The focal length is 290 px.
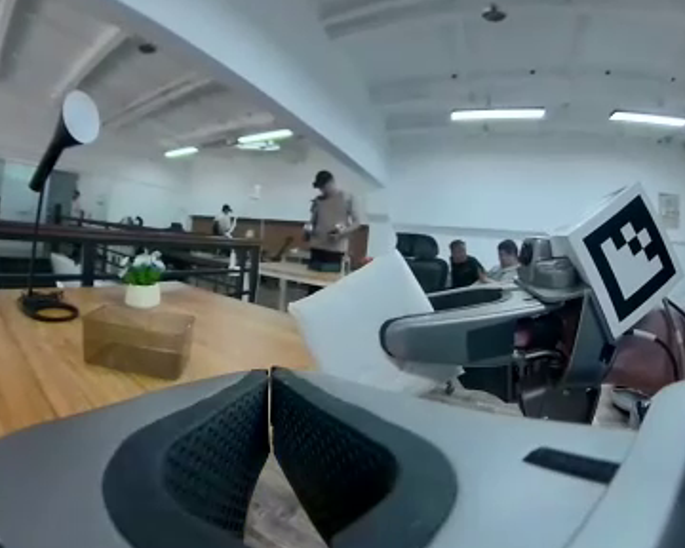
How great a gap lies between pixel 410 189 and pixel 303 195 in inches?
77.28

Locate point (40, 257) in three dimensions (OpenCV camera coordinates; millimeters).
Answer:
(-5645, -85, 3634)

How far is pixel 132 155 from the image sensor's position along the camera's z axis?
184.92 inches

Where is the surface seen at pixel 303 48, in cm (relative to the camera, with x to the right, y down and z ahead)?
(-27.1, -220.3, 232.6)

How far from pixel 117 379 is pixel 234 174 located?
19.079ft

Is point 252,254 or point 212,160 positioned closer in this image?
point 252,254

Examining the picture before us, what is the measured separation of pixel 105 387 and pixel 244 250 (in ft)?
5.804

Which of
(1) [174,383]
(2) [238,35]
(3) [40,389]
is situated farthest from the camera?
(2) [238,35]

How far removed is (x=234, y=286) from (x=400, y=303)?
2.232 m

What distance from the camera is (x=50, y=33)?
1766 mm

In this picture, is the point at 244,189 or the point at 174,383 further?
the point at 244,189

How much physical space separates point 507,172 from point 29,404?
566.9cm

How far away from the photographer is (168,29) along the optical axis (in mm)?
1042

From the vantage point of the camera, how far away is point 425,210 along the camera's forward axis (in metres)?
5.067

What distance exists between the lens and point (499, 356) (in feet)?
0.536

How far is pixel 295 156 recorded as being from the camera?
5339 mm

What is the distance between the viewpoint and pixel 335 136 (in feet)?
10.196

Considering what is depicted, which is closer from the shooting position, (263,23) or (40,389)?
(40,389)

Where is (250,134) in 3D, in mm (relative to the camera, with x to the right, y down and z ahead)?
(-1615, -2580, 4721)

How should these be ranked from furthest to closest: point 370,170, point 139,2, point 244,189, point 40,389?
point 244,189
point 370,170
point 139,2
point 40,389

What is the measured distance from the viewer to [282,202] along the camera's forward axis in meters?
5.412

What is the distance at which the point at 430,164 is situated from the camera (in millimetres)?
4966

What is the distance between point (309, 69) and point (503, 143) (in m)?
3.672
